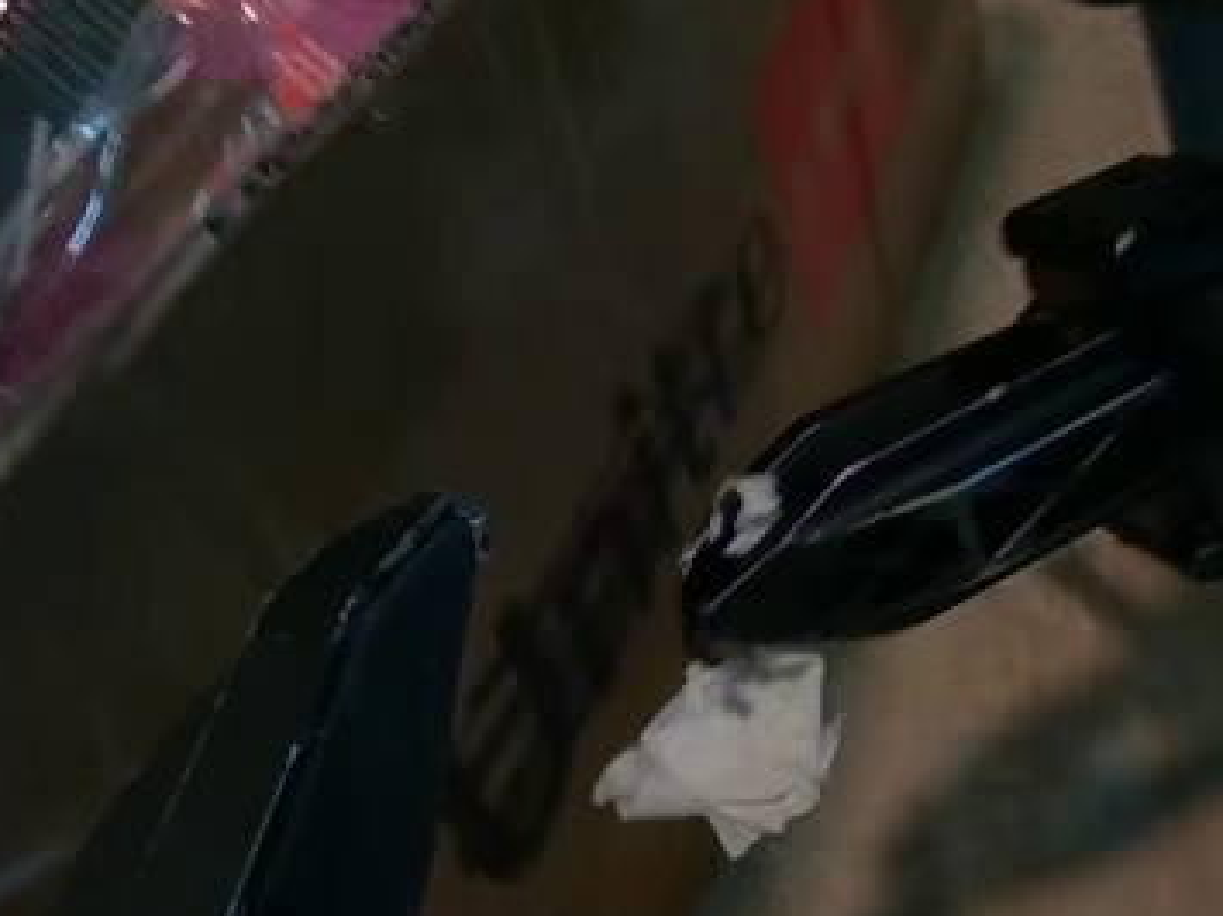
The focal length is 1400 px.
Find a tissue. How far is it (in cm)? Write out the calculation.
Position in the image: (728, 742)
Opposite edges: (658, 713), (830, 774)
Size in pixels = sqrt((830 - 658)^2 + (774 - 713)^2) = 182 px
Physical size: about 2.4 cm
Distance from the camera = focal length * physical size / size in pixels = 1400 * 2.4 / 182 = 18.5 cm
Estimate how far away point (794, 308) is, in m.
0.283
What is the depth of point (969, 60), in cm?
42.2
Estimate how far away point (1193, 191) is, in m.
0.211
